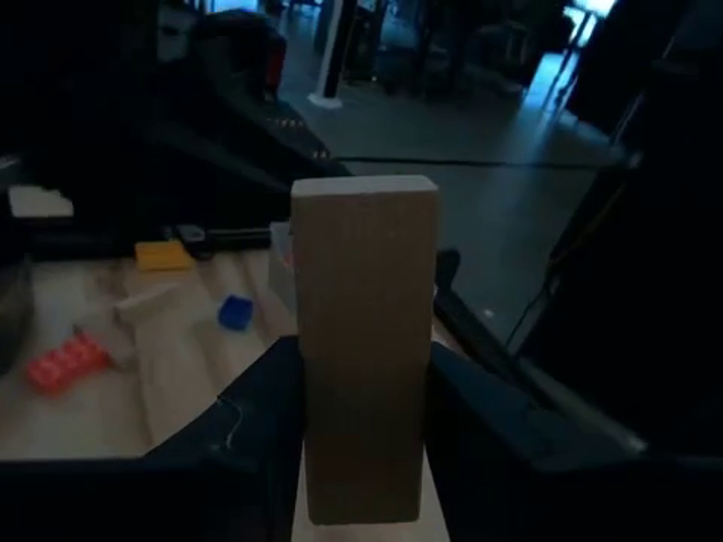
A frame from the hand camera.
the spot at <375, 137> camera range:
141.8 inches
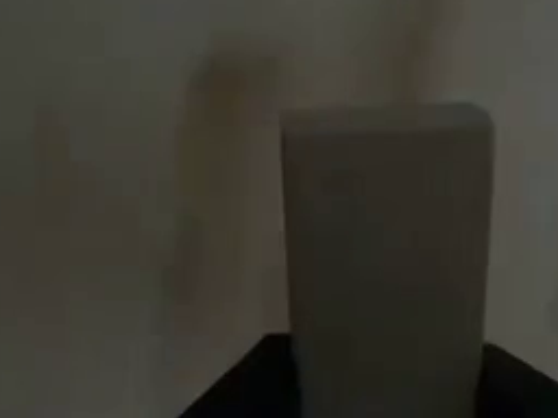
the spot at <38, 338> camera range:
5.8 inches
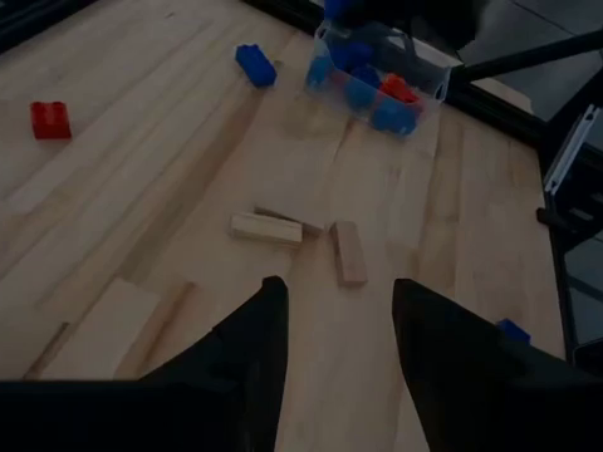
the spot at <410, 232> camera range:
19.5 inches
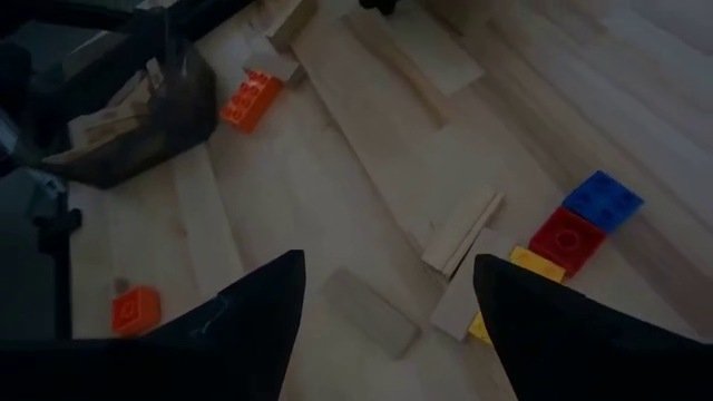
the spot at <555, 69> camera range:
11.7 inches
